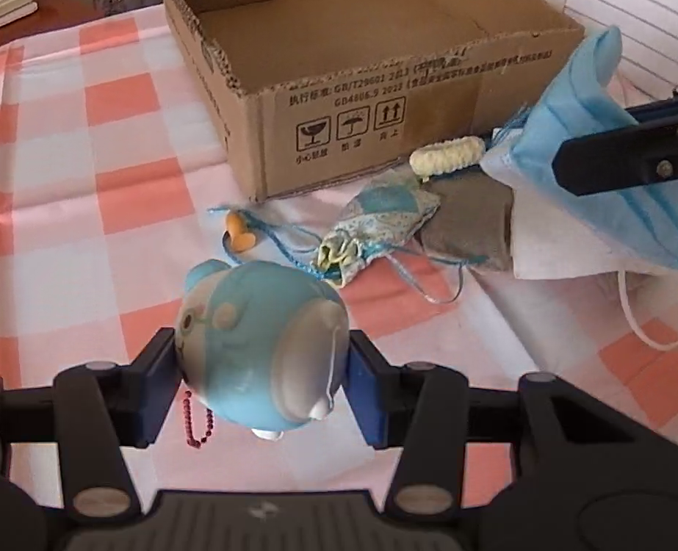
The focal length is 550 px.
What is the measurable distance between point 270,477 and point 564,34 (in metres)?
0.317

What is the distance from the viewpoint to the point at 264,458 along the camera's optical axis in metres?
0.224

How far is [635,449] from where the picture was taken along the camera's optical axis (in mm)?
72

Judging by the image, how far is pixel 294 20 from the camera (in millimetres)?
433

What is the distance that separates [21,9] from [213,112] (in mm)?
478

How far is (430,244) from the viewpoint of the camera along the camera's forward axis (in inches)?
11.34

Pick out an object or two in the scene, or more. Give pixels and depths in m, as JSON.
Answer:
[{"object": "blue toy", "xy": [262, 350], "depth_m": 0.124}]

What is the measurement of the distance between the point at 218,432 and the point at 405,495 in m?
0.178

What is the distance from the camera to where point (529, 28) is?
1.225 feet

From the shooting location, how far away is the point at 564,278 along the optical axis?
29.3 centimetres

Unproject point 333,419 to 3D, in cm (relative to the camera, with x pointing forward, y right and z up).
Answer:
(23.8, -0.1, -6.4)

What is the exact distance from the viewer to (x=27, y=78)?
38.3cm

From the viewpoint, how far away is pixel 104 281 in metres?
0.271

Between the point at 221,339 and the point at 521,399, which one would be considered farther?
the point at 221,339

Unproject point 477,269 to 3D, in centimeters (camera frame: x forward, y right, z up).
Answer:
(29.1, 7.6, 0.2)

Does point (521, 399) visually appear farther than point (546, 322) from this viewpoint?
No

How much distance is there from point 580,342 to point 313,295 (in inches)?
7.61
